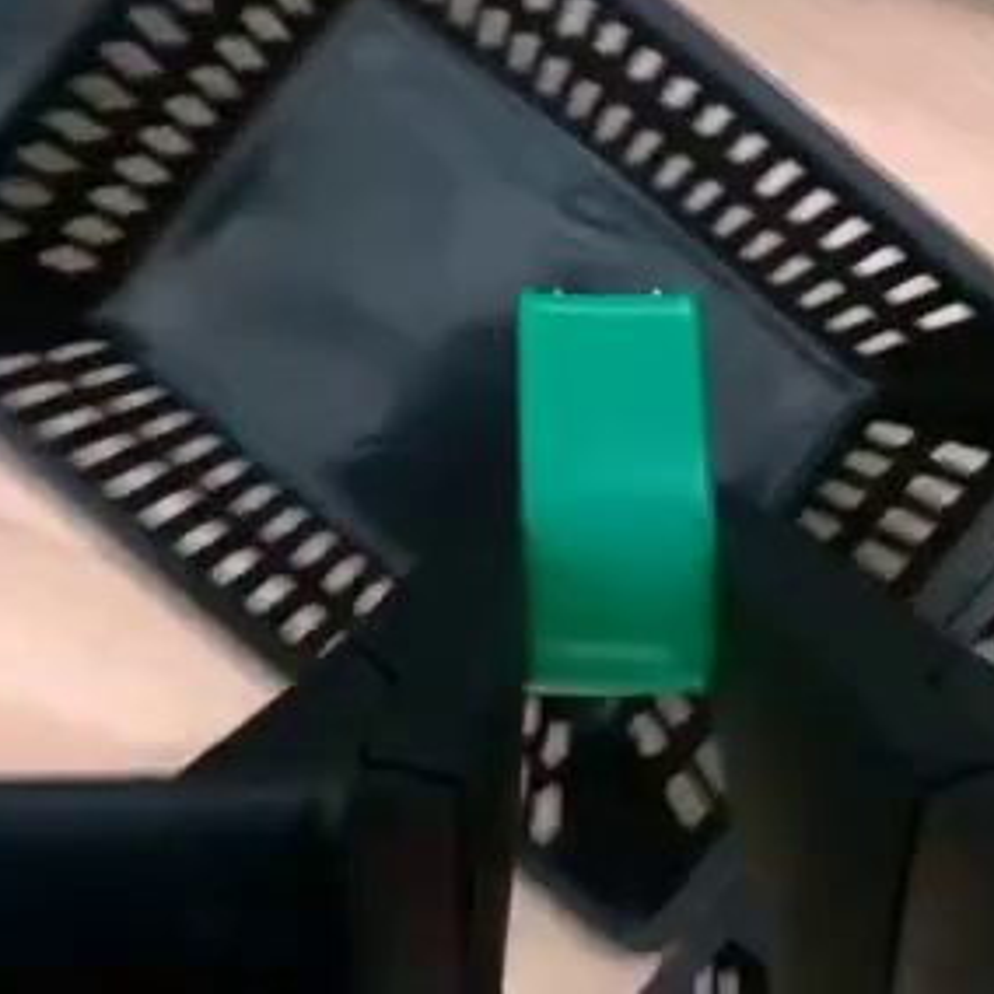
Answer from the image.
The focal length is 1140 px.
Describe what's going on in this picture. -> A dark gripper is holding a smooth green object between its two fingers, above a dark rectangular basket with slotted sides. The basket sits at an angle on a pale surface and looks empty apart from shadows and reflections. The image is somewhat blurry.
will need to grip the object at x=614, y=491, how wide is it
[mm] -> 17
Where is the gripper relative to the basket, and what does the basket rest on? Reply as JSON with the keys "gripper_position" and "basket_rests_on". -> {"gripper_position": "above the basket", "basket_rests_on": "a pale, light-coloured surface"}
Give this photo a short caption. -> Gripper holding a green object over a dark basket
Can u tell how long the object at x=614, y=491 is
[mm] -> 37
